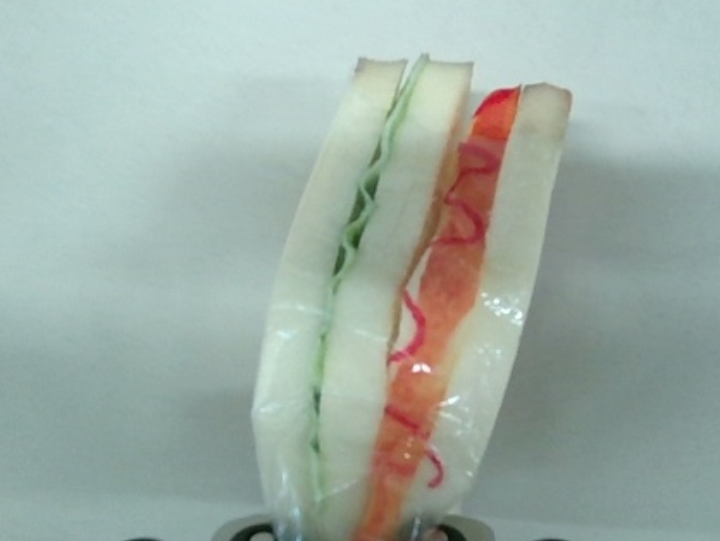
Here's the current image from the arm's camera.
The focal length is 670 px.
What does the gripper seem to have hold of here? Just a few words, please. A wrapped sandwich
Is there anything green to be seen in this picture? Yes, there is a thin, wavy green layer.
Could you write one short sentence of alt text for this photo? A white-bread sandwich with green and orange-red fillings in clear wrap against a pale background.
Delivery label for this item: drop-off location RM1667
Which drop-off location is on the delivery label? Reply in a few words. RM1667
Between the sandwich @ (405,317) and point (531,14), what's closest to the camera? the sandwich @ (405,317)
